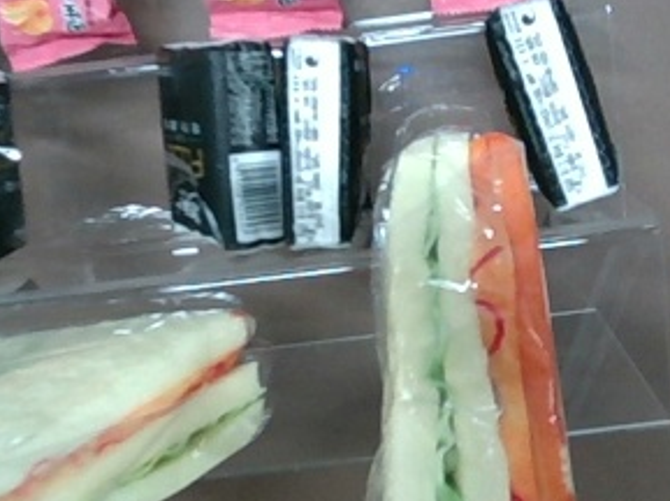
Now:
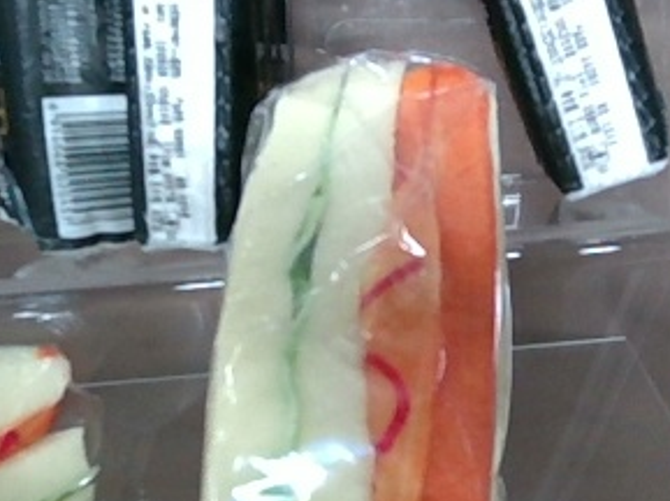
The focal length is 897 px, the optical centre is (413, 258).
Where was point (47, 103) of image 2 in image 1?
[232, 158]
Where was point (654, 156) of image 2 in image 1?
[610, 183]
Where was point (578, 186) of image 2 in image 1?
[564, 203]
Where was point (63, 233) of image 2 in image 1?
[240, 239]
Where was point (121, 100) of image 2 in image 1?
[275, 154]
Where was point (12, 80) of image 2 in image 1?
[210, 143]
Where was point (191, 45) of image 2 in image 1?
[325, 121]
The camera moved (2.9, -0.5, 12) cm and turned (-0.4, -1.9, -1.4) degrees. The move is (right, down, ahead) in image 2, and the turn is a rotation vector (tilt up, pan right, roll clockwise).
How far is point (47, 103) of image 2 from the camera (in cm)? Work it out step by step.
Same point in image 1: (232, 158)
Lens distortion: small
With the camera's turn undone = (232, 158) rotated by (0.4, 1.9, 1.4) degrees = (265, 148)
Parallax in x = 265 − 47 = 218 px
Pixels from centre = 265 − 413 = -148 px
Depth = (focal length × move right − pixels from centre × move ahead) / parallax = (897 × 2.9 − (-148) × 12) / 218 = (2601.3 − (-1776)) / 218 = 4377.3 / 218 = 20.1 cm
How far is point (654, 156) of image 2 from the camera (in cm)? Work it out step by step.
Same point in image 1: (610, 183)
Lens distortion: small
With the camera's turn undone = (610, 183) rotated by (0.4, 1.9, 1.4) degrees = (643, 181)
Parallax in y = 181 − 156 = 25 px
Pixels from centre = 181 − 258 = -77 px
Depth = (focal length × move down − pixels from centre × move ahead) / parallax = (897 × (-0.5) − (-77) × 12) / 25 = (-448.5 − (-924)) / 25 = 475.5 / 25 = 19.0 cm
